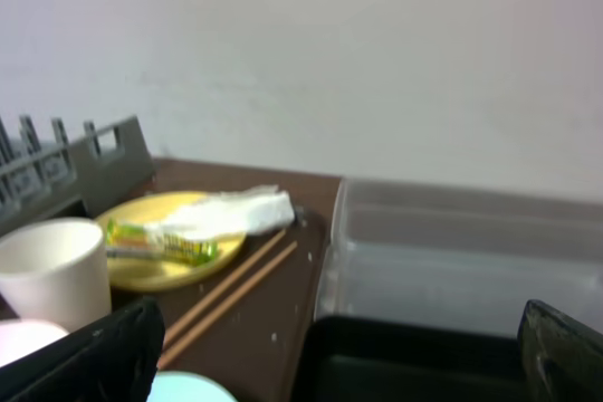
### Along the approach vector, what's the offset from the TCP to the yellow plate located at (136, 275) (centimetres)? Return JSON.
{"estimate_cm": 23.9}

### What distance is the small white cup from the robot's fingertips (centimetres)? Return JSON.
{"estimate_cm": 32.9}

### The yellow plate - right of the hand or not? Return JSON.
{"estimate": false}

